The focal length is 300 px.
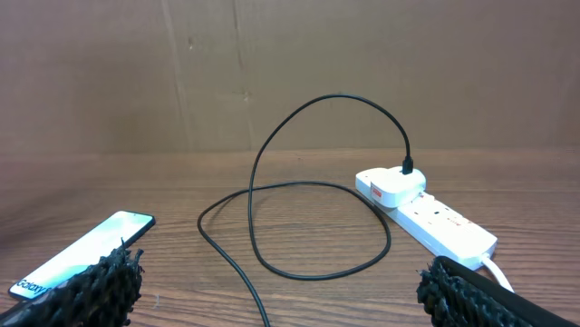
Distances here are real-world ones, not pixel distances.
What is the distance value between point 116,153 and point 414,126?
676mm

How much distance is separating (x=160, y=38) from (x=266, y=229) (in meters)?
0.444

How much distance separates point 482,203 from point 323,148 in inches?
12.05

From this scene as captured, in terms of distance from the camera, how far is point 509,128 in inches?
22.16

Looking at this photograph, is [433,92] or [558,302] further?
[433,92]

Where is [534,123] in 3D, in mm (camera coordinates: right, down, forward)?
(469, -74, 553)

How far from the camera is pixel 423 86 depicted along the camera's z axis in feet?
1.819

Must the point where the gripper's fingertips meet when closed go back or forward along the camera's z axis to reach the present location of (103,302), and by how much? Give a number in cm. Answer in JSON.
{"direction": "back", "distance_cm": 1.8}

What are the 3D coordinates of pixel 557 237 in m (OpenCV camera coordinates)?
(0.320, 0.089, 0.345)

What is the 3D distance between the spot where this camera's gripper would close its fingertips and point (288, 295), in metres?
0.231

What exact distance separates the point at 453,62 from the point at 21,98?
0.937 metres

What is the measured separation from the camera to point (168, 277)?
337 millimetres

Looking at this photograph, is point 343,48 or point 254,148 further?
point 254,148

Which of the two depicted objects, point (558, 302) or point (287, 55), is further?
point (287, 55)

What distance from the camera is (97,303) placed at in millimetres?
74

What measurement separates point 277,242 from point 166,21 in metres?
0.477

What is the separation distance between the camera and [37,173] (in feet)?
2.050

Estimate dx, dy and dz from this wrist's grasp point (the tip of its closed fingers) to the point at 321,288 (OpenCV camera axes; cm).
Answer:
(3.6, 9.7, 21.3)

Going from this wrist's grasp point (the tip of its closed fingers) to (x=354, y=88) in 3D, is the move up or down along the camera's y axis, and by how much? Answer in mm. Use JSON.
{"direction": "up", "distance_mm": 178}

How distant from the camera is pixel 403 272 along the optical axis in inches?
12.50

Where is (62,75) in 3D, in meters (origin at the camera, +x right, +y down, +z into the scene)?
(-0.497, -0.191, 0.644)

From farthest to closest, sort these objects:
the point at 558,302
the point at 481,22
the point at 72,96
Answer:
1. the point at 72,96
2. the point at 481,22
3. the point at 558,302

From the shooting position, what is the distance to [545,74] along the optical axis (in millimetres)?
517

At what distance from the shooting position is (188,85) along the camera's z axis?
2.021ft

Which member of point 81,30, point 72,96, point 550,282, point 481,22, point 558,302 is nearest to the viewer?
point 558,302

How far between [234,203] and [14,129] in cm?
65.8

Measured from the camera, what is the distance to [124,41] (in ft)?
1.953
